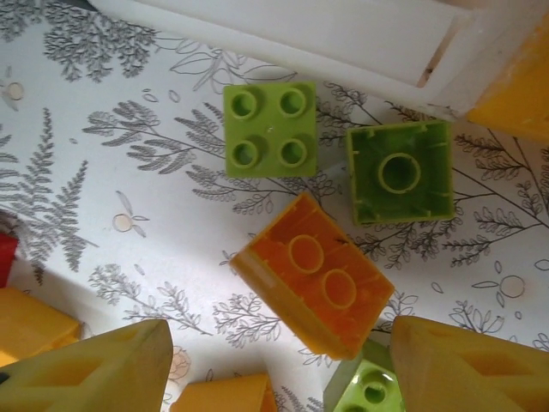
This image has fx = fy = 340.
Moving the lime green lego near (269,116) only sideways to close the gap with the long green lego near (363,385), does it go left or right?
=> Right
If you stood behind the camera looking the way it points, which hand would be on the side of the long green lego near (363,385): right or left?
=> Right
